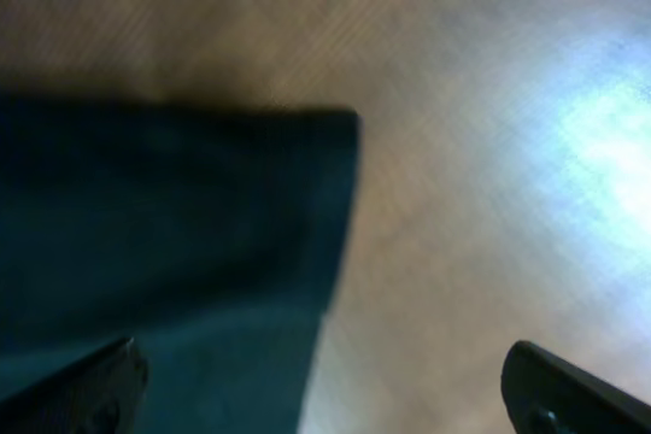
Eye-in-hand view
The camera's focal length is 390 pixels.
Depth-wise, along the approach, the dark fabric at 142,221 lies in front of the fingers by 10 cm.
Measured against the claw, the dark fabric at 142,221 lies left.
